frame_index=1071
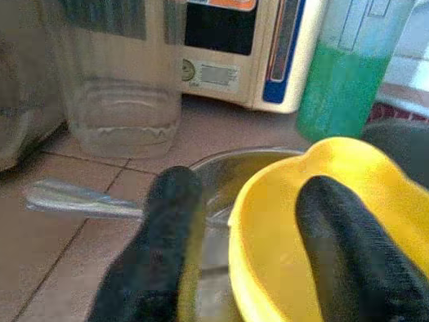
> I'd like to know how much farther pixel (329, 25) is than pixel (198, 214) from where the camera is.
157 millimetres
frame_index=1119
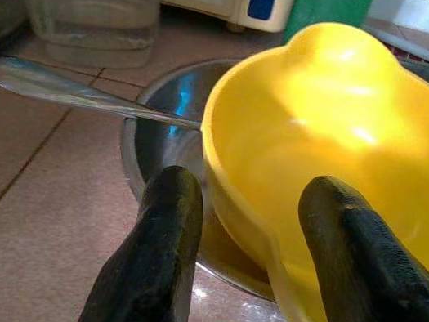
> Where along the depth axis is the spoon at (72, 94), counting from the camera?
145 millimetres
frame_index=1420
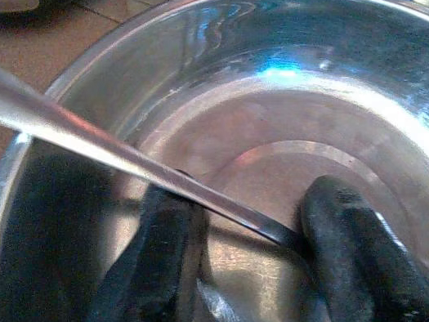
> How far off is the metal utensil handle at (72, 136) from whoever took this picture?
69 millimetres
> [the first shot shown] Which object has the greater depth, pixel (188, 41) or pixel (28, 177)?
Pixel (188, 41)
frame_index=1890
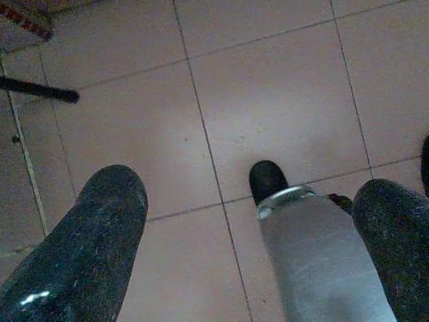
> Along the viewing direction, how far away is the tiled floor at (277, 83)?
642 millimetres
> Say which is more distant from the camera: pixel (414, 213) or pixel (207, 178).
Pixel (207, 178)
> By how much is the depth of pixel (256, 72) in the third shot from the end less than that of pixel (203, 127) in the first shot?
132 millimetres
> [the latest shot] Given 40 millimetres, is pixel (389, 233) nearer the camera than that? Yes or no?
No
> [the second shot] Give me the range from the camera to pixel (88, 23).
222 millimetres
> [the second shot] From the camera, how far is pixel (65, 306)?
121 millimetres
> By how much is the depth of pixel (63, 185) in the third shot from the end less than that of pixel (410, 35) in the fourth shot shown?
440 millimetres
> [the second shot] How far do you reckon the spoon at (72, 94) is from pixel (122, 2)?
115 millimetres
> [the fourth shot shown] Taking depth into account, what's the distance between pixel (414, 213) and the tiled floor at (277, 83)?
598 millimetres
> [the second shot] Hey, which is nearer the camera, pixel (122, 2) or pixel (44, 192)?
Pixel (44, 192)
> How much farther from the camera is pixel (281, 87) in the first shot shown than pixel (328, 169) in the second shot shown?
92 millimetres
